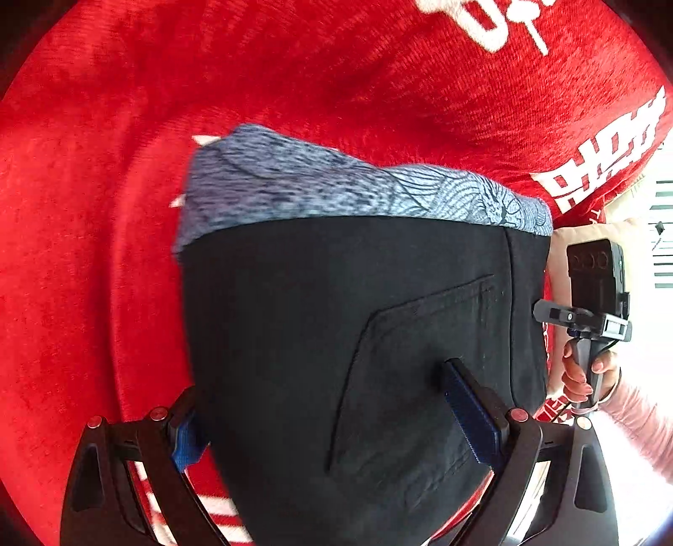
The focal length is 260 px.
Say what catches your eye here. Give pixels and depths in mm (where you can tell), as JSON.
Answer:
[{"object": "folded black pants", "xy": [336, 336], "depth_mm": 77}, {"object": "pink sleeve", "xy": [641, 418]}, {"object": "red cloth", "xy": [83, 252]}, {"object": "blue-grey patterned waistband", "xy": [336, 189], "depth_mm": 73}]

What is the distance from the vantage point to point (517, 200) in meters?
0.141

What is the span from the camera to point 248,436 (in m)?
0.063

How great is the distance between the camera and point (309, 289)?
0.072 metres

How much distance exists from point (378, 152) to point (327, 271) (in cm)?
14.0

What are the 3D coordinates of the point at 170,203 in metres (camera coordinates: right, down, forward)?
(-0.088, -0.043, 0.111)

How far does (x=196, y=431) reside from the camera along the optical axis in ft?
0.231

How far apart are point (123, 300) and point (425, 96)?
0.687ft

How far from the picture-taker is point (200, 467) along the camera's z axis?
97mm

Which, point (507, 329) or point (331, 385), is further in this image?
point (507, 329)

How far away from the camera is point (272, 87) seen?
110 millimetres

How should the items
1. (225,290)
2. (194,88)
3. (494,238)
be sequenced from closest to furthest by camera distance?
(225,290) < (194,88) < (494,238)

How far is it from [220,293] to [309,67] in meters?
0.121

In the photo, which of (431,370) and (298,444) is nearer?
(298,444)

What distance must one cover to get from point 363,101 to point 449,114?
63 millimetres

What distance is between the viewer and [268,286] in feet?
0.222

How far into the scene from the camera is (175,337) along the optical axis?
4.27 inches

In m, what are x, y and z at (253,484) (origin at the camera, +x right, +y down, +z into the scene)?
(-0.027, 0.065, 0.062)
